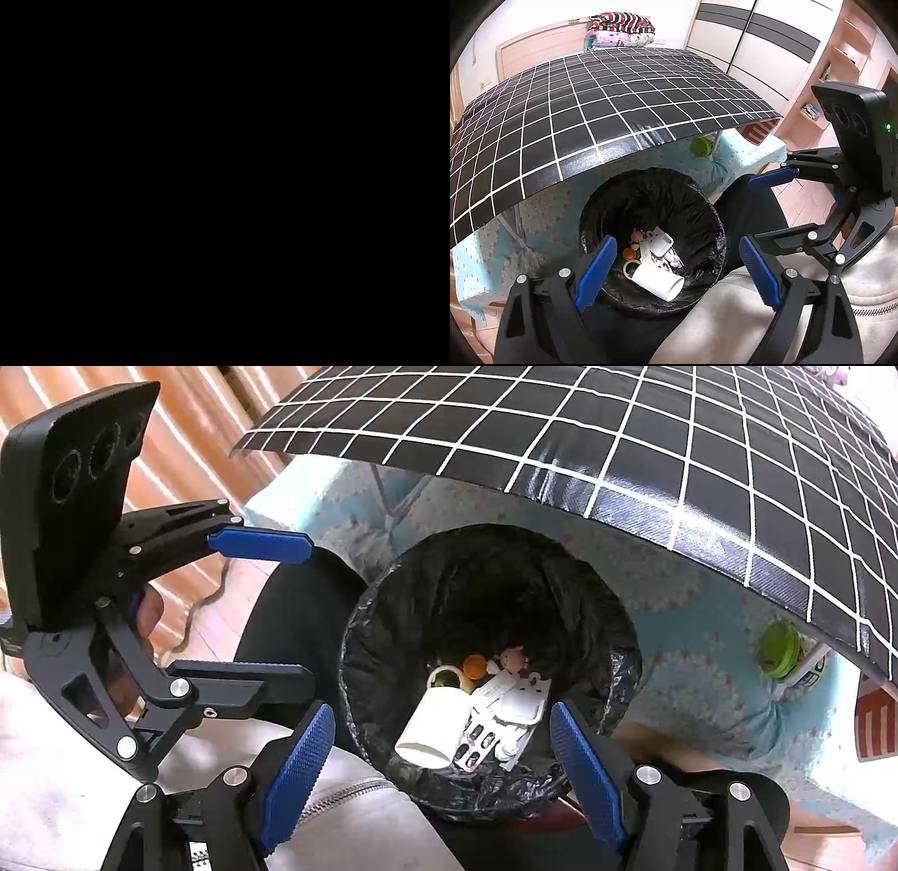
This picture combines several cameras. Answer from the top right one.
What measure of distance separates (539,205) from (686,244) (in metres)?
0.40

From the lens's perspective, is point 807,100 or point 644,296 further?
point 807,100

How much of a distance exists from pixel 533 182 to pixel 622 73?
0.977ft

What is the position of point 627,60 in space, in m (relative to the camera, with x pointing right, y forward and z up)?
(-0.139, 0.352, 0.354)

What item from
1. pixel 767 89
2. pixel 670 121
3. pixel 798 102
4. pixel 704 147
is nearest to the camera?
pixel 670 121

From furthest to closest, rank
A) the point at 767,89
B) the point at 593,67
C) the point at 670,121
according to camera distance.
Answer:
the point at 767,89 > the point at 593,67 > the point at 670,121

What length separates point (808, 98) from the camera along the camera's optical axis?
1239 mm

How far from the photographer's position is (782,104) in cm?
131.3

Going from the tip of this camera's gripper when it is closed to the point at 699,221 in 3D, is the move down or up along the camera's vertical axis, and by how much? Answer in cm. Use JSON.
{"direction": "down", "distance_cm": 2.5}

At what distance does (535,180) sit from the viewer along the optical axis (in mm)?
130

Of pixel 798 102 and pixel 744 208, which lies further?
pixel 798 102

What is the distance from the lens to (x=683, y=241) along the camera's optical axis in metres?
0.38

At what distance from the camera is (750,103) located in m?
0.35

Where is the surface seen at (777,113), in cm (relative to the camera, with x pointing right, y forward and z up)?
(27.8, 39.0, 21.8)

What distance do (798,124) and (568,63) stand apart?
209.4cm

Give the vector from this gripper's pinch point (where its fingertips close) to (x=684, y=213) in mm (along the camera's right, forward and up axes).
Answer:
(13, 224, -11)

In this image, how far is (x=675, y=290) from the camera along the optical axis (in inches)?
10.61

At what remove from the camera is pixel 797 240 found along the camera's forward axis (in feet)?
0.31

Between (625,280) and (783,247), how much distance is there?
1.034 feet

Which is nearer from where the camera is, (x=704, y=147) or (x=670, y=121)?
(x=670, y=121)

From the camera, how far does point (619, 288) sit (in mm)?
245

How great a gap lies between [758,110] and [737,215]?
10.21 inches

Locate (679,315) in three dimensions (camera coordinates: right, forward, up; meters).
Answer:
(0.001, 0.207, -0.183)

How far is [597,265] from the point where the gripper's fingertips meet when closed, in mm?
67

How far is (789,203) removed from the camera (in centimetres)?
126.5

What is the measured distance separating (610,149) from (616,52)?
0.47 m

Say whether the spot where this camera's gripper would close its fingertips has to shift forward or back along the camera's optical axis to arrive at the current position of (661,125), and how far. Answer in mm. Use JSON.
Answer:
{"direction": "forward", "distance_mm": 87}
